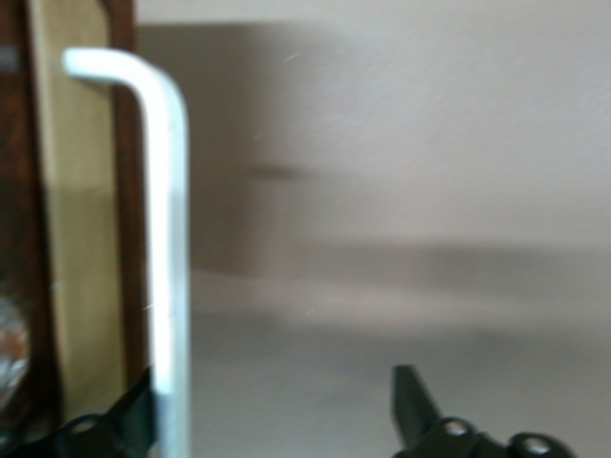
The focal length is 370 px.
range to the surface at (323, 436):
28.6 centimetres
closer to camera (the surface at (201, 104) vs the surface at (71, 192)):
The surface at (71, 192)
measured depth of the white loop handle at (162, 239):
10.8 centimetres
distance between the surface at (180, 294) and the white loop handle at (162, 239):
1.9 centimetres
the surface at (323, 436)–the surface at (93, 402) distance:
20.2 centimetres
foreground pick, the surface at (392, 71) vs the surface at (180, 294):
The surface at (180, 294)
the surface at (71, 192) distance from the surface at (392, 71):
19.4 centimetres
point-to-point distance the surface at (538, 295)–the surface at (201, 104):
26.0 centimetres
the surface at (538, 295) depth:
24.0 centimetres
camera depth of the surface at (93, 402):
13.2 centimetres
